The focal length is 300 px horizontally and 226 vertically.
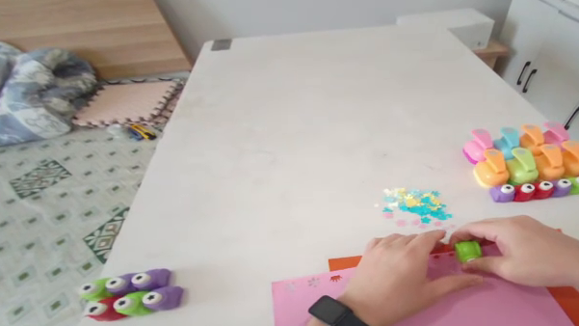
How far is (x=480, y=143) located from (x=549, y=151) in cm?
9.8

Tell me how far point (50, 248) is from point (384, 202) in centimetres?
95.2

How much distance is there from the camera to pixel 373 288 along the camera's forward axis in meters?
0.233

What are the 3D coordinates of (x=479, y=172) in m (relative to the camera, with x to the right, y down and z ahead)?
(0.275, 0.010, 0.394)

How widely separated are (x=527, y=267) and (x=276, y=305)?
0.261 m

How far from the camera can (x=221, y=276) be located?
0.368m

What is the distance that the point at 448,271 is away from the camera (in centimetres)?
28.2

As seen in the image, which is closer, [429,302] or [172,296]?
[429,302]

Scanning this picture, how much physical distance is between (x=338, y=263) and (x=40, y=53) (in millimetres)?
1602

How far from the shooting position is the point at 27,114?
140.1 centimetres

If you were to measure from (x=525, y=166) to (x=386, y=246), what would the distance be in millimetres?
269

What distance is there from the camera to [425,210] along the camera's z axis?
0.372m

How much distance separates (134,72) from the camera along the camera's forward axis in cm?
172.6

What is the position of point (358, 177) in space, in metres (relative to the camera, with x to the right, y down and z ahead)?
(0.103, 0.026, 0.459)

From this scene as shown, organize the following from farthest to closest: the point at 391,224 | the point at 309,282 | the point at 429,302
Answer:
the point at 391,224
the point at 309,282
the point at 429,302

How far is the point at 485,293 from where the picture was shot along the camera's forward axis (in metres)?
0.256

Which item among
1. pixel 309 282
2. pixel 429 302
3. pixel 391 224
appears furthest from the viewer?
pixel 391 224

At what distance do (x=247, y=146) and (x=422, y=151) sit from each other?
0.308 metres

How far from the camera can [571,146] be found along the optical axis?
35.0cm

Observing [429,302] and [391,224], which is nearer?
[429,302]

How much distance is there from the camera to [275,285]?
33.4 centimetres

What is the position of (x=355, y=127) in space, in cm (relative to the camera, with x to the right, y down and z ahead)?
(12.2, -8.7, 57.1)
